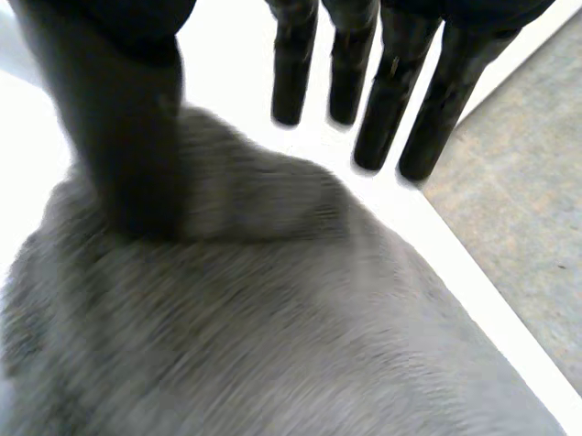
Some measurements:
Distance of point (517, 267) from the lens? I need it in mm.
Close to 612mm.
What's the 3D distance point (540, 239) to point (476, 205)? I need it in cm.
Straight line: 13.3cm.
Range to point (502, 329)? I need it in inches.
Maybe 18.9in.
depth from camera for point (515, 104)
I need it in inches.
Around 28.0in.
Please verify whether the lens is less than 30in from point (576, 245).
Yep.
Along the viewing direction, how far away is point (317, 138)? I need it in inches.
Point (317, 138) sits about 21.3in away.
